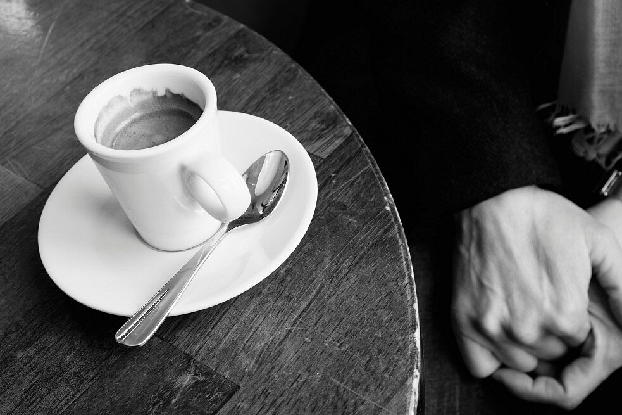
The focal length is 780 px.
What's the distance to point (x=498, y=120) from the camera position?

From the lens, point (x=498, y=120) is about 44.1 cm away.

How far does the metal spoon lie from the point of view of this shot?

From where the picture was taken, the metal spoon is about 32.7 cm away.

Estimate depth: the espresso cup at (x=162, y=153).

The z-distance from the camera to the espresso cup at (x=162, y=153) is 31.9 cm.

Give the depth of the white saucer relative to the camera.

The camera sees the white saucer at a depth of 34.3 cm.

